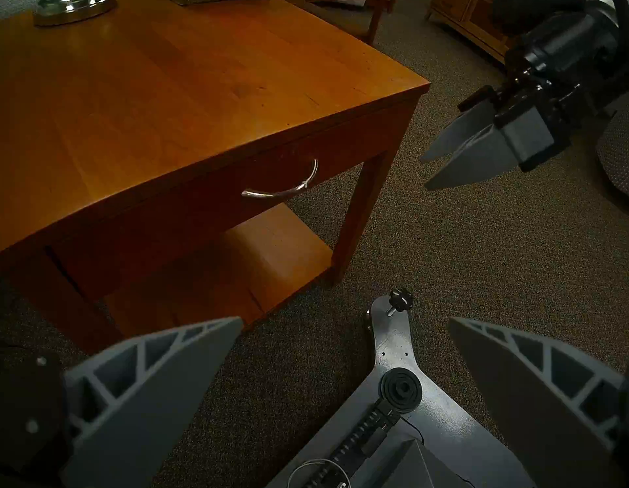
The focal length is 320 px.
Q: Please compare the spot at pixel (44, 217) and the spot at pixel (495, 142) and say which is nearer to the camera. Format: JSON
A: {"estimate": "spot at pixel (495, 142)"}
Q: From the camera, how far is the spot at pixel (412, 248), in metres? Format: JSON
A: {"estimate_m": 1.059}
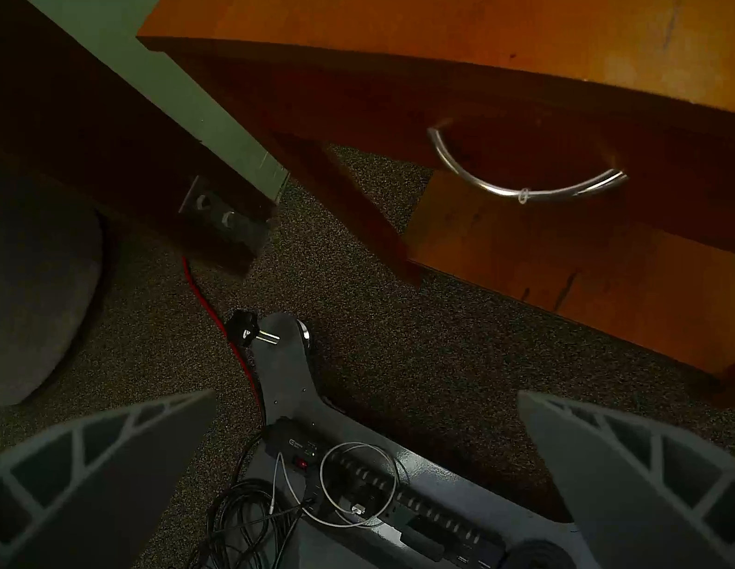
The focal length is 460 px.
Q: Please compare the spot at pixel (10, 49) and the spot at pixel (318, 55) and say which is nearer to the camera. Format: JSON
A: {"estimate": "spot at pixel (318, 55)"}
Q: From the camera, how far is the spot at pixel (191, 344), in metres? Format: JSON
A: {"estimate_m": 0.975}
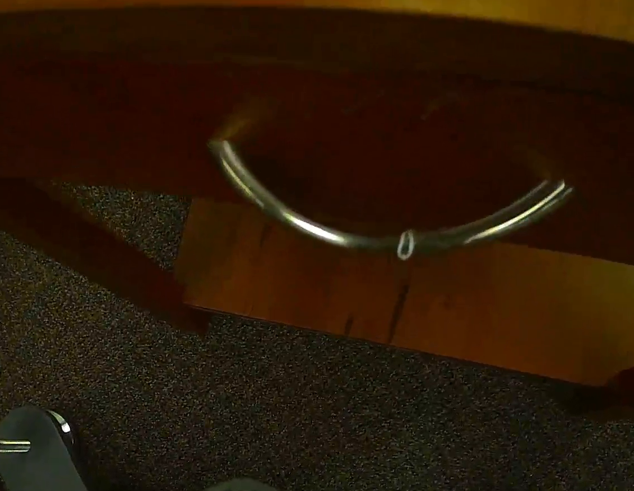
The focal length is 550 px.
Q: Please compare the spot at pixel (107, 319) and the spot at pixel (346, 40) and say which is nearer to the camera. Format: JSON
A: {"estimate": "spot at pixel (346, 40)"}
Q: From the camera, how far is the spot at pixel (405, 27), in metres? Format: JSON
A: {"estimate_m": 0.114}
